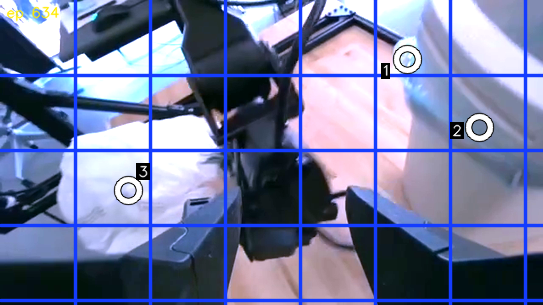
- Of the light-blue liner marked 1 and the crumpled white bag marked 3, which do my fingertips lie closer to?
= light-blue liner
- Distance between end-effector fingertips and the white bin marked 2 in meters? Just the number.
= 0.16
